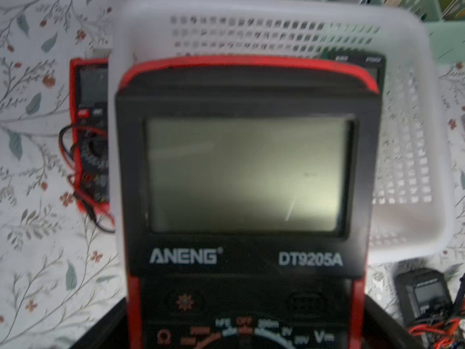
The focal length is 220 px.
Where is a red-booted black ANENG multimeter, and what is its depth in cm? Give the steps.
Location: (247, 136)
Endpoints: (122, 216), (369, 216)
Size in pixels = 369 - 122 = 247 px
Actual size ≈ 6.9 cm
Distance from the camera = focal length * actual size / size in pixels = 220 * 6.9 / 247 = 6.1 cm
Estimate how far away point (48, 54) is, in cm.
29.7
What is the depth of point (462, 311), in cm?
29.1
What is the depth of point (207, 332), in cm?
6.6
